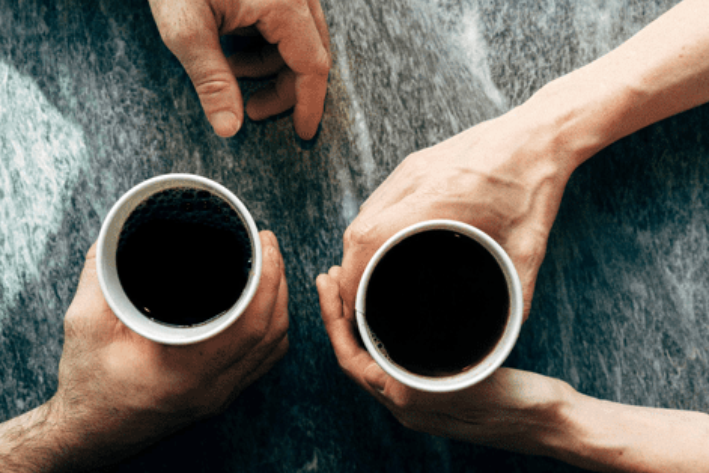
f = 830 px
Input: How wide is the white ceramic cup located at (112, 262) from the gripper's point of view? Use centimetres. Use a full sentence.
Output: The real width of the white ceramic cup located at (112, 262) is roughly 8.5 cm.
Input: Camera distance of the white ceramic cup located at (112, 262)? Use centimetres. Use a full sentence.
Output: The camera sees the white ceramic cup located at (112, 262) at a depth of 42.5 cm.
